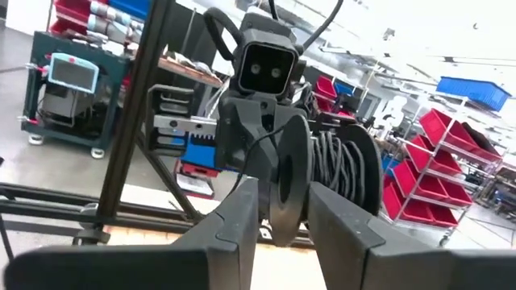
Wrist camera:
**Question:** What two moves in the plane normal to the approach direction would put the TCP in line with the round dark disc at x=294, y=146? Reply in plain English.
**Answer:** 0.006 m right and 0.012 m up, roughly.

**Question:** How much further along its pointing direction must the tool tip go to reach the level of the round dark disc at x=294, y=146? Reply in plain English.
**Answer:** Looks like 0.022 m.

